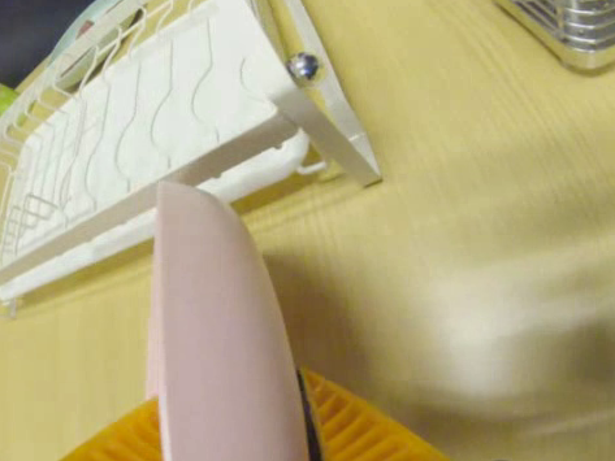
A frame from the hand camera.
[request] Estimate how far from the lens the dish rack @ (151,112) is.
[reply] 331 millimeters
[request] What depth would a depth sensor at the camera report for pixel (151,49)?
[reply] 369 millimeters
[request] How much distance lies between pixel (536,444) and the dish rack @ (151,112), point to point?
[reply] 377 millimeters
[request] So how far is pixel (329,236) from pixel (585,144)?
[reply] 145 millimeters
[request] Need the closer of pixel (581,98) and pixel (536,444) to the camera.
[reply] Pixel (536,444)
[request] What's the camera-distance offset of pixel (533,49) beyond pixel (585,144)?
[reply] 29 millimeters
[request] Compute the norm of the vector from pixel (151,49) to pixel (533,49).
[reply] 352 millimeters
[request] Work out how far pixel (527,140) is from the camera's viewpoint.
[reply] 184 millimeters
